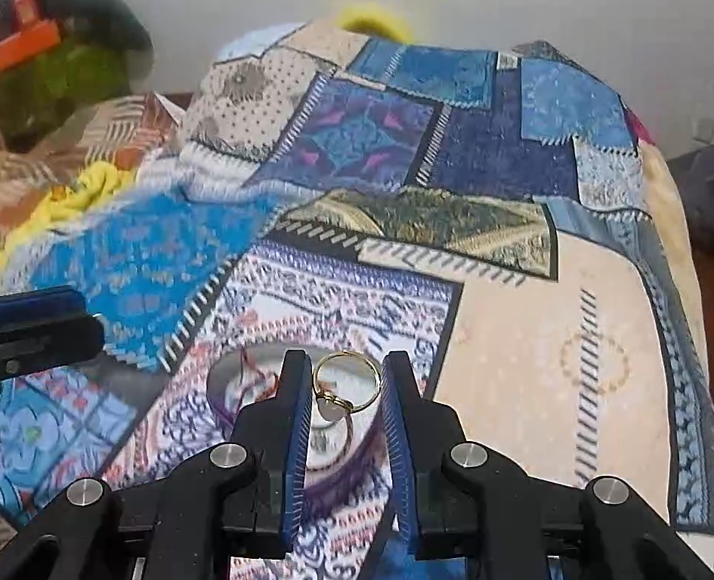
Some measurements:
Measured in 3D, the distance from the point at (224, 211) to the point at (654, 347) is 0.426m.
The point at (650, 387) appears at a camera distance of 0.272m.
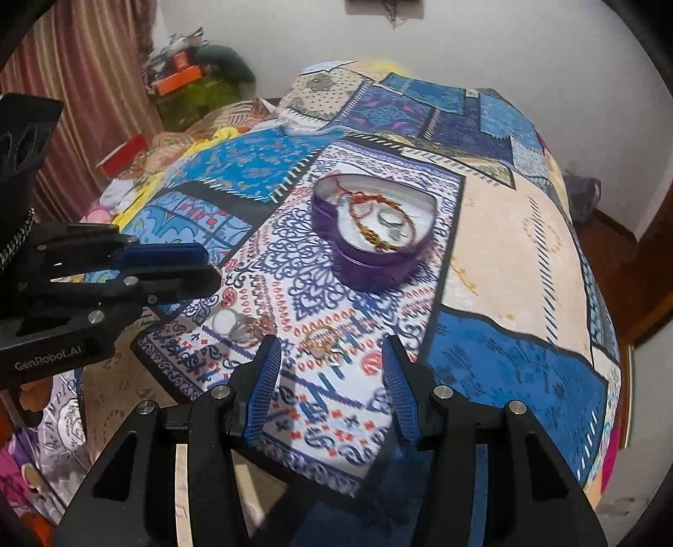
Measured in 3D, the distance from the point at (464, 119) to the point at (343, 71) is 0.359m.
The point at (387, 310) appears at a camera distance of 0.160m.
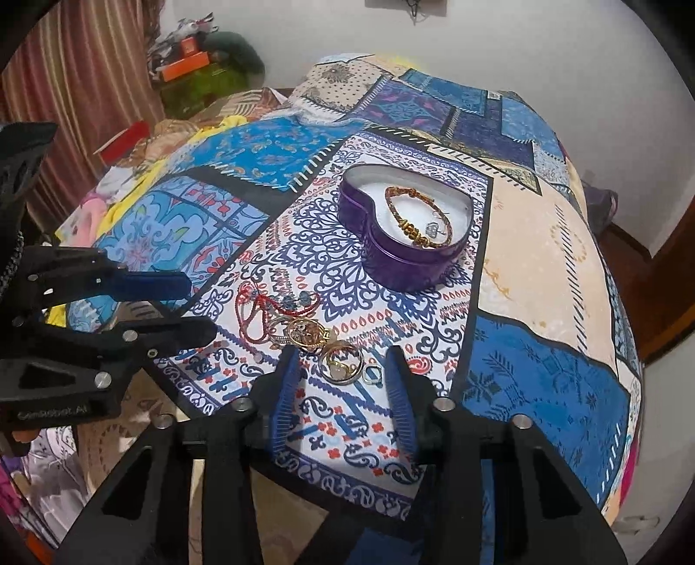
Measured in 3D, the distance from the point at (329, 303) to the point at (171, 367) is 0.099m.
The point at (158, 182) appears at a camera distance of 0.266m.
